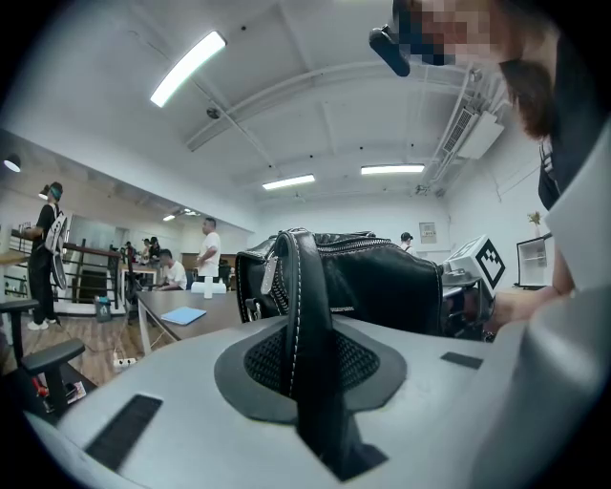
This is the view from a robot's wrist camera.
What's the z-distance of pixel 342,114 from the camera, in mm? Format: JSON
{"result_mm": 1921}
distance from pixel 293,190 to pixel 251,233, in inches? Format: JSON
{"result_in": 81.8}
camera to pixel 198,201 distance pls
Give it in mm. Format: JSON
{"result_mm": 2814}
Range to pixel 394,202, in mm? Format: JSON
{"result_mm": 3604}
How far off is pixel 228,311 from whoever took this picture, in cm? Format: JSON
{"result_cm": 76.0}
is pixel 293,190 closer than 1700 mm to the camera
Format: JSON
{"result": false}
